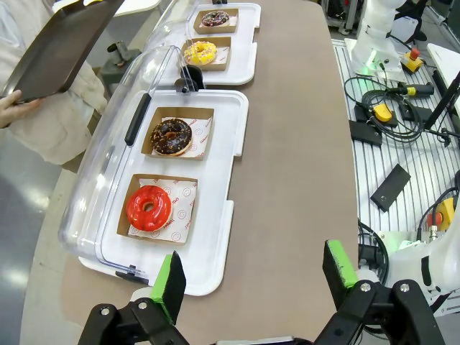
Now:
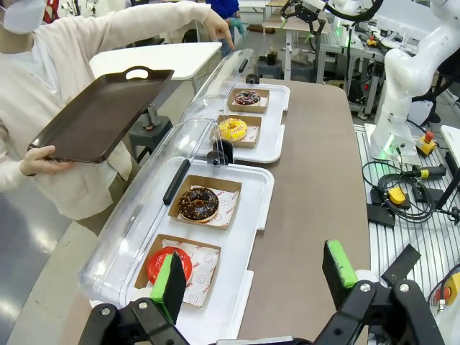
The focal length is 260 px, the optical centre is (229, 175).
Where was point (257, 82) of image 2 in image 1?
[225, 2]
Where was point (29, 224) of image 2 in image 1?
[19, 188]
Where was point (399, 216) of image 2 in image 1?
[386, 134]
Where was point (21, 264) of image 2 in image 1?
[19, 231]
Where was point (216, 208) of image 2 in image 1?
[190, 139]
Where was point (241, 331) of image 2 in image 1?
[227, 265]
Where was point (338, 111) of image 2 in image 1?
[314, 26]
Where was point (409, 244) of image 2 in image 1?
[398, 164]
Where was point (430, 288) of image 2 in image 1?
[421, 212]
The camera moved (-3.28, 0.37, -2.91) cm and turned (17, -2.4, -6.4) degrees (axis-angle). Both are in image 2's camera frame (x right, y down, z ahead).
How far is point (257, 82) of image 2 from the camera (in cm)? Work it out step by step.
Match in image 1: (225, 2)
Lens distortion: too large to triangulate
Depth ≈ 99.5 cm
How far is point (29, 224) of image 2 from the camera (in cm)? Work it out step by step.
Match in image 1: (19, 188)
Lens distortion: too large to triangulate
Depth ≈ 164.6 cm
